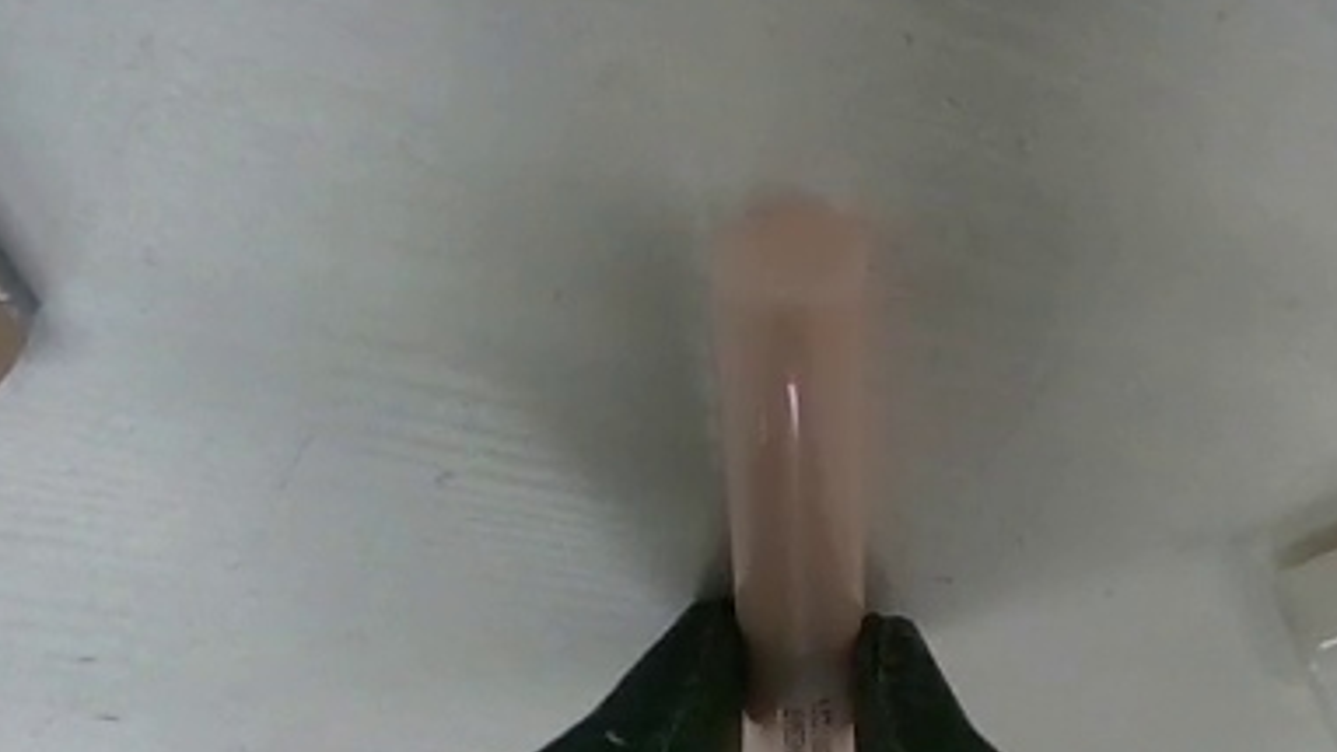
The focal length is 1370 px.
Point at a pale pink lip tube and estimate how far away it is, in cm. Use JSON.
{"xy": [799, 257], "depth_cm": 11.1}
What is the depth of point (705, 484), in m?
0.130
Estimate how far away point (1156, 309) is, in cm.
12.2
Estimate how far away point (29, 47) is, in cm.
9.2
